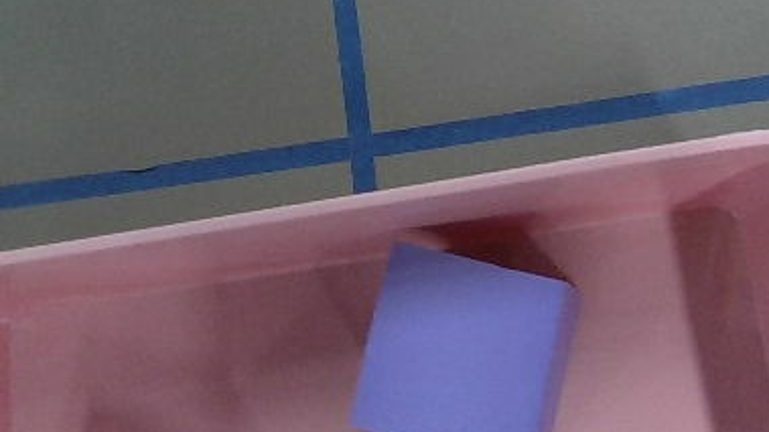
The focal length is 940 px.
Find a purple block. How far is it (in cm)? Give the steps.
Location: (467, 351)
Edges: (369, 334), (561, 380)
Apparent span = sqrt((561 - 369)^2 + (380 - 334)^2) = 197 px
Real span: about 6.4 cm
Depth = focal length * real span / apparent span = 940 * 6.4 / 197 = 30.5 cm
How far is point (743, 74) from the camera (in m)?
0.379
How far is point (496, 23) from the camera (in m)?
0.396
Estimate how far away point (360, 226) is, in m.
0.310
